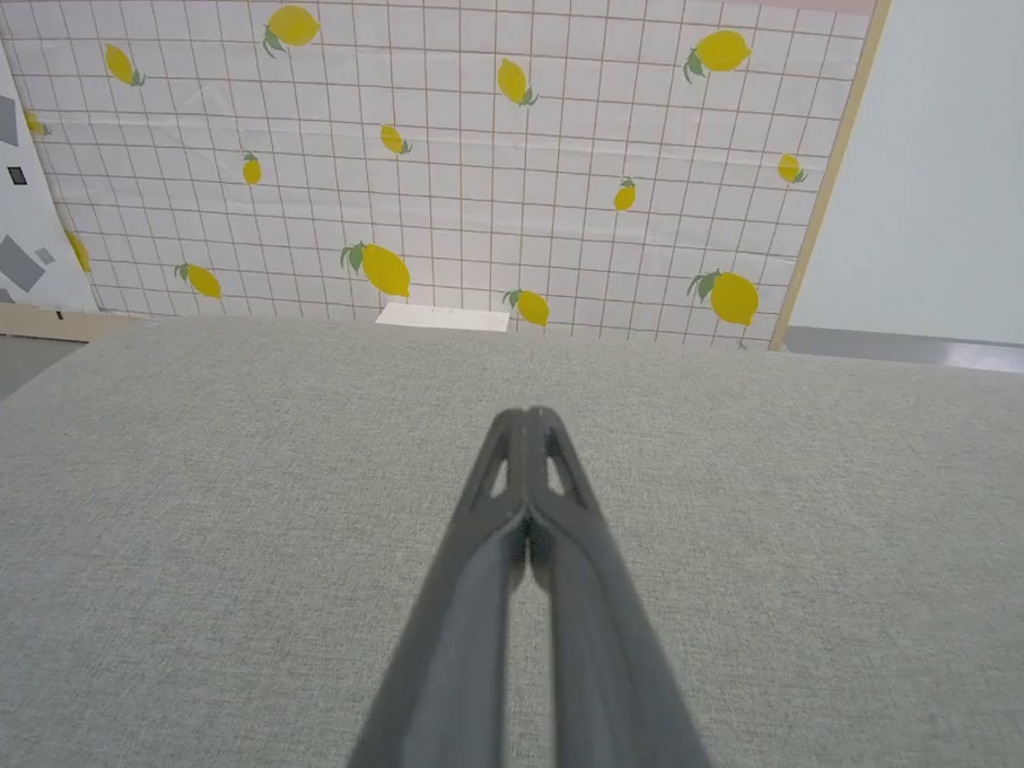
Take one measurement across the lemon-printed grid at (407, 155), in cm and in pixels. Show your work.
True size: about 123.8 cm
Edges: (36, 135), (820, 179)
Apparent size = sqrt((820 - 36)^2 + (179 - 135)^2) = 785 px
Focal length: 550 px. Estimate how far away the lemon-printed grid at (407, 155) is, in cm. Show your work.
Depth = focal length * true size / apparent size = 550 * 123.8 / 785 = 86.7 cm
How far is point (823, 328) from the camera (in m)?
1.11
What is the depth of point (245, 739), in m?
0.18
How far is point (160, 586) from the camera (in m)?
0.23
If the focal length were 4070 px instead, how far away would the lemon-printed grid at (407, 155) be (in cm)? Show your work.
Depth = focal length * true size / apparent size = 4070 * 123.8 / 785 = 641.9 cm
